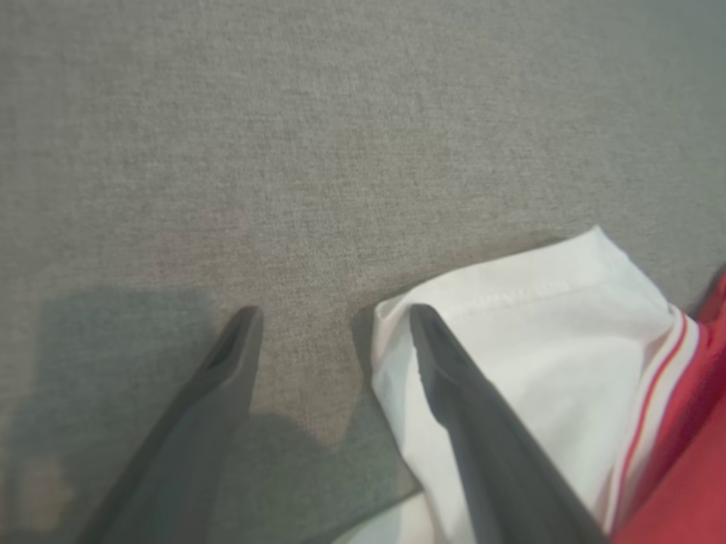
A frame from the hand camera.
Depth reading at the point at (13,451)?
The point at (13,451) sits 6.8 cm from the camera.
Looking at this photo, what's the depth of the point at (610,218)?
The depth of the point at (610,218) is 18.5 cm.
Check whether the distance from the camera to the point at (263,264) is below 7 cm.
no
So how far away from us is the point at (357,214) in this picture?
The point at (357,214) has a depth from the camera of 11.8 cm.
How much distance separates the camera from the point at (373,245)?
Seen from the camera, the point at (373,245) lies at a depth of 11.8 cm.
